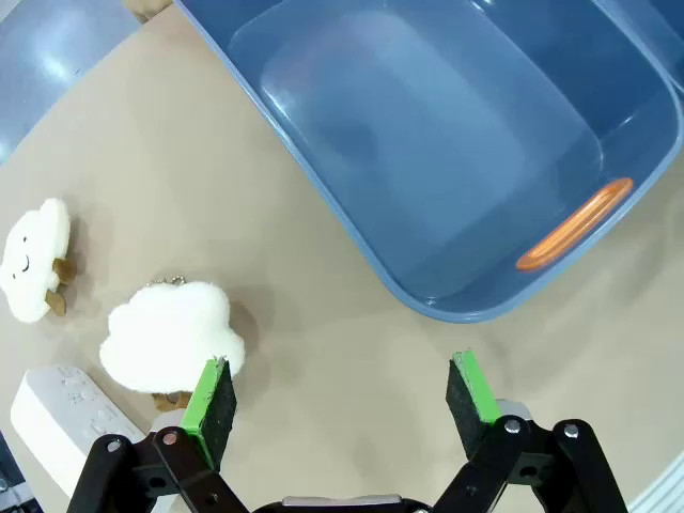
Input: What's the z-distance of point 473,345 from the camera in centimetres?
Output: Approx. 23.3 cm
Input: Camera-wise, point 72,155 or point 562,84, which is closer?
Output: Point 562,84
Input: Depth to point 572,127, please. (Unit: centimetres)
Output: Approx. 23.4 cm
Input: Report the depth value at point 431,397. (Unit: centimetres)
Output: Approx. 23.3 cm
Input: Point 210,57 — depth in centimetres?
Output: Approx. 27.8 cm
